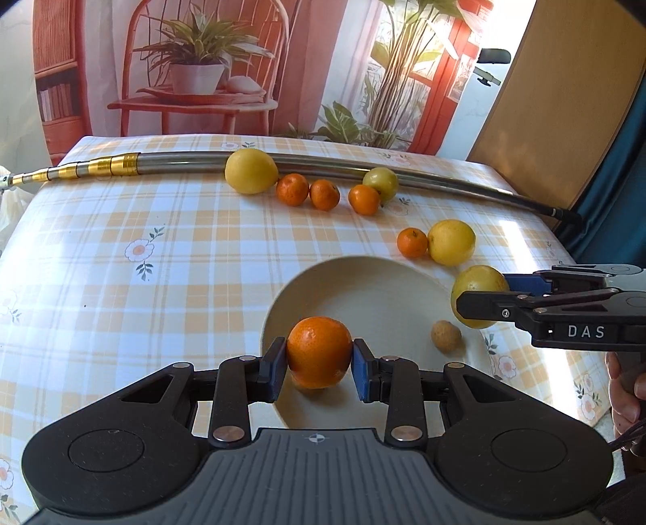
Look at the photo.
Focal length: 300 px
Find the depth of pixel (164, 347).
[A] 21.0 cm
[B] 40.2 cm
A
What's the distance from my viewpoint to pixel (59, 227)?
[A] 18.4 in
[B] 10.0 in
B
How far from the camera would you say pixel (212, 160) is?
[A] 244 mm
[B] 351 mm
B
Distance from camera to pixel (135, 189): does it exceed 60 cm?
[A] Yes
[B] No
B
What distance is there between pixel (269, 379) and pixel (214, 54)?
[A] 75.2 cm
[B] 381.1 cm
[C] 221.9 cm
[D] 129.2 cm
A
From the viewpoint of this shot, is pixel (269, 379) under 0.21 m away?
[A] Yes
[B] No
A
